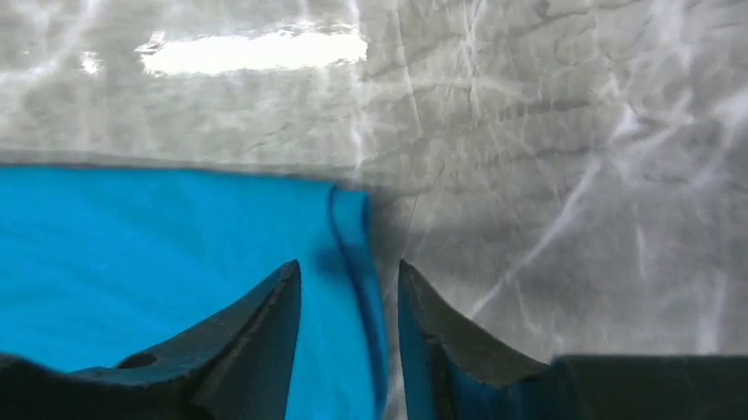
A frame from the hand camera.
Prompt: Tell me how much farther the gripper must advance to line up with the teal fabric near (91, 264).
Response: 0.030 metres

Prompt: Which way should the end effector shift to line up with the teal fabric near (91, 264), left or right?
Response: left

